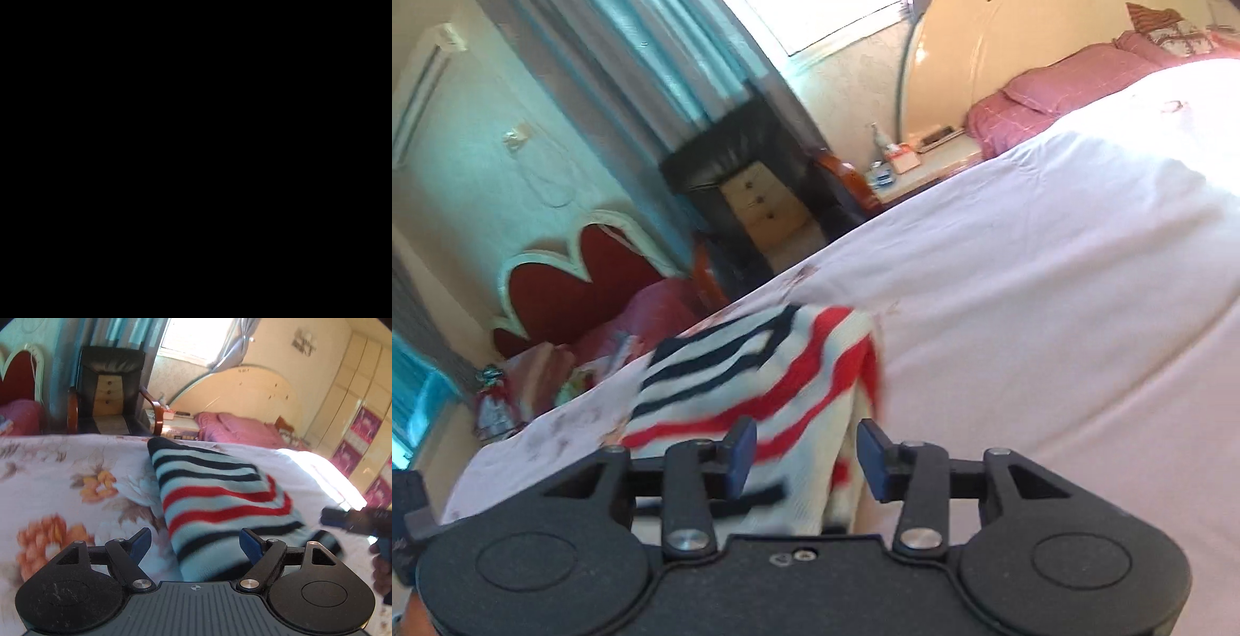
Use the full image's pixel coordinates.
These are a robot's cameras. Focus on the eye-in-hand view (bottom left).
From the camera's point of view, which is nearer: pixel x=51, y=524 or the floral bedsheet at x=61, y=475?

pixel x=51, y=524

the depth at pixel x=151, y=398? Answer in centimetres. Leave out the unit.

106.7

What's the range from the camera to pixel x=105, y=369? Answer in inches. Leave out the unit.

34.5

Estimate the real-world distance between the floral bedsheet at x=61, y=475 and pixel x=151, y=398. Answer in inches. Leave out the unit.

40.1

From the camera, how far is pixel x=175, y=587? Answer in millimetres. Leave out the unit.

61

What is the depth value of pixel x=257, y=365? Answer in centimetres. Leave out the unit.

145.2

